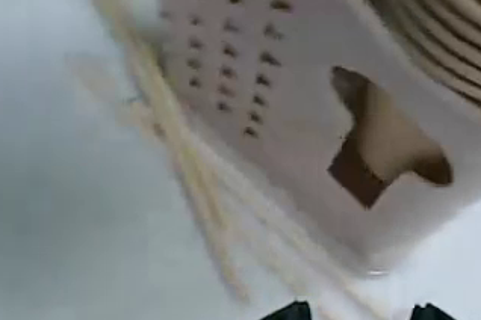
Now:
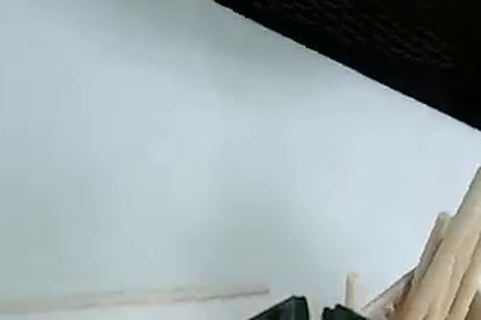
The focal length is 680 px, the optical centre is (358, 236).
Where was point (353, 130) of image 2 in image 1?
out of view
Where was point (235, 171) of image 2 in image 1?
out of view
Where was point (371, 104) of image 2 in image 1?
out of view
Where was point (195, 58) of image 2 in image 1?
out of view
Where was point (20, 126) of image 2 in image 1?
out of view
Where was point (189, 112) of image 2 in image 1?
out of view
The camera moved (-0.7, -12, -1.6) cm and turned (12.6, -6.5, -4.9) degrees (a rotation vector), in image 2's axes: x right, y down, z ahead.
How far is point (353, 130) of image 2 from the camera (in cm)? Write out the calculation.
Match in image 1: out of view, so can't triangulate
Depth ≈ 45.9 cm
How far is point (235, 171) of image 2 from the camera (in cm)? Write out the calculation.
Match in image 1: out of view, so can't triangulate
Depth ≈ 42.7 cm
